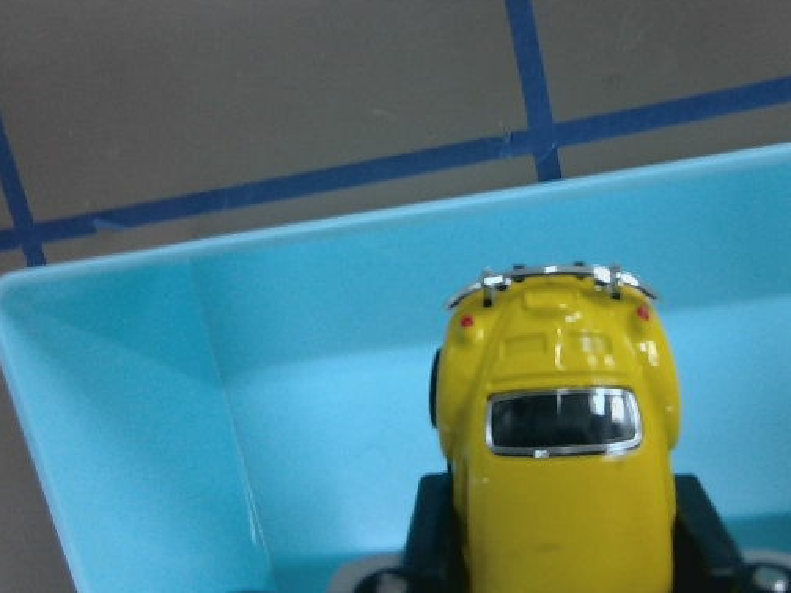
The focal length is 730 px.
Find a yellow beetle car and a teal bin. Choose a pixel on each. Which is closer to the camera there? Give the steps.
Yellow beetle car: pixel (555, 390), depth ≈ 12.4 cm
Teal bin: pixel (220, 395), depth ≈ 33.3 cm
Depths: 12.4 < 33.3
Closer to the camera: yellow beetle car
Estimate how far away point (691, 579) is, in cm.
13.1
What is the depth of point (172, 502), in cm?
29.5
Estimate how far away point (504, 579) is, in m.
0.120
